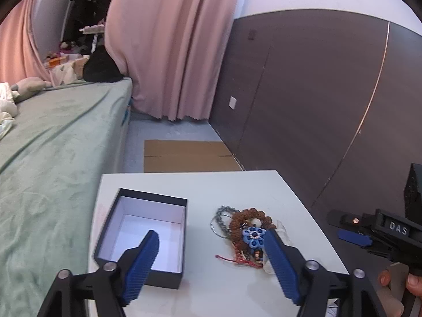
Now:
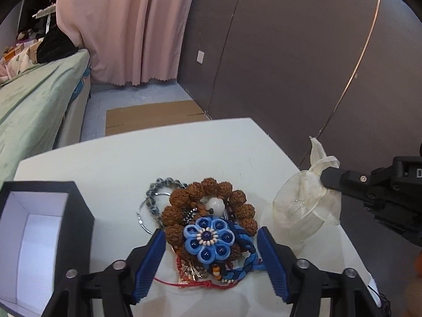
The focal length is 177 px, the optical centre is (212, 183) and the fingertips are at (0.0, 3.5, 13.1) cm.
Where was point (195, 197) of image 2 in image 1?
[246, 217]
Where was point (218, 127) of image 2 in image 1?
[252, 176]
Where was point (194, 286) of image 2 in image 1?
[243, 263]
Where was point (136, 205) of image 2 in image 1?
[208, 219]
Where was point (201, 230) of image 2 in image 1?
[251, 232]
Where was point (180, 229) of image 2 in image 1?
[240, 231]
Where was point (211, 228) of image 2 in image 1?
[256, 231]
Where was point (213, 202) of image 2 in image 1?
[255, 220]
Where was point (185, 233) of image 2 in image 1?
[243, 233]
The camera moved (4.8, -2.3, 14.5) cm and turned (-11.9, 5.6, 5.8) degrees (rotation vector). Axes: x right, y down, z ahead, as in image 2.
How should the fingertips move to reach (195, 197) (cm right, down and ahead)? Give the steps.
In image 1: (246, 217)
Lens distortion: too large to triangulate
Depth ≈ 16.5 cm
Right of the camera = (x - centre x) * depth / focal length = (195 - 212) * 16.5 / 177 = -1.6 cm
Down from the camera = (y - centre y) * depth / focal length = (197 - 183) * 16.5 / 177 = 1.3 cm
From the fingertips = (right, down, depth) - fingertips = (-1.6, 1.3, 16.5) - (0.0, 3.5, 13.1) = (-1.6, -2.2, 3.4) cm
Is that point where the fingertips would close? no
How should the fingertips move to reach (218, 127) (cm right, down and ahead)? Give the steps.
In image 1: (252, 176)
Lens distortion: too large to triangulate
Depth ≈ 29.4 cm
Right of the camera ≈ 1.1 cm
Down from the camera ≈ -9.6 cm
From the fingertips = (right, down, depth) - fingertips = (1.1, -9.6, 29.4) - (0.0, 3.5, 13.1) = (1.1, -13.1, 16.3) cm
Is that point where the fingertips would close? no
